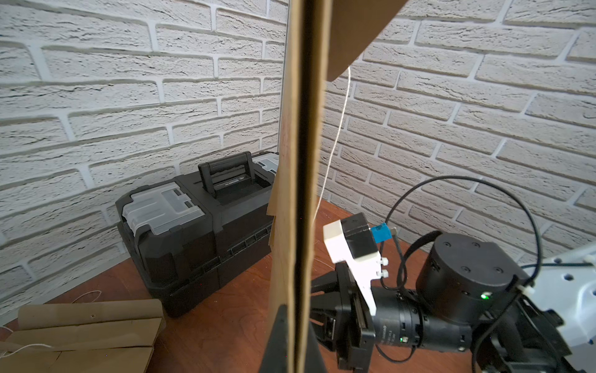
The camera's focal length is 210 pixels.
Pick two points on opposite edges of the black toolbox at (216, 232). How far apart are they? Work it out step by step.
True span ≈ 23.2 cm
Opposite edges: (189, 174), (237, 275)
Span in the image = √((237 − 189)² + (275 − 174)²) = 112 px
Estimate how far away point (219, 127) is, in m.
0.609
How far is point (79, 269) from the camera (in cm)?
45.9
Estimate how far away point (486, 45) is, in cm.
43.9
